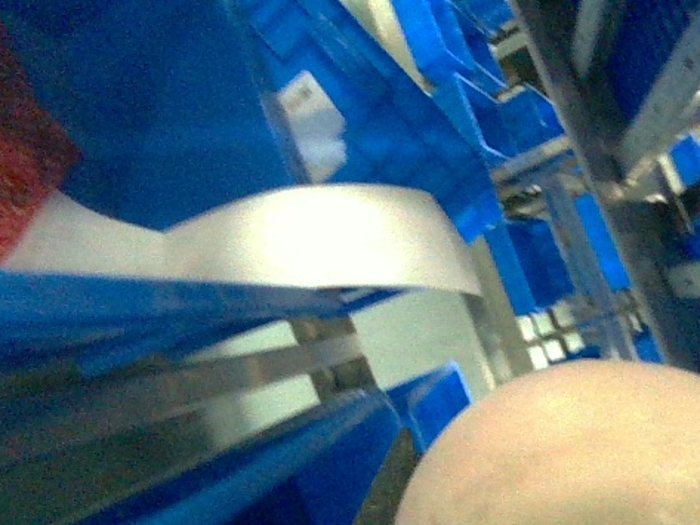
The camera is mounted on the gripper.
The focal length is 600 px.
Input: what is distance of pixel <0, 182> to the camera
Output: 43.7 centimetres
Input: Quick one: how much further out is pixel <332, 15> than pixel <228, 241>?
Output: 9.8 centimetres
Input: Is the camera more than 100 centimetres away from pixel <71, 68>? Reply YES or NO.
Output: NO
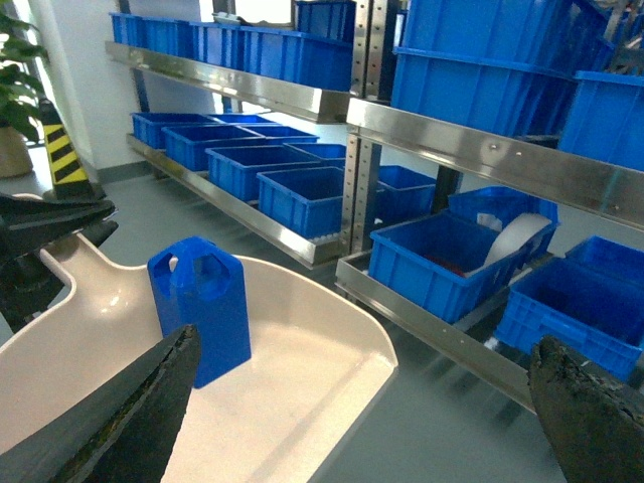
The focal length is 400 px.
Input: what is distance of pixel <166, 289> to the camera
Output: 25.8 centimetres
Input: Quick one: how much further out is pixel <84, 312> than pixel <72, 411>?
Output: 19.5 centimetres
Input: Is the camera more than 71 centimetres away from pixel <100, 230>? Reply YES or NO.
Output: NO
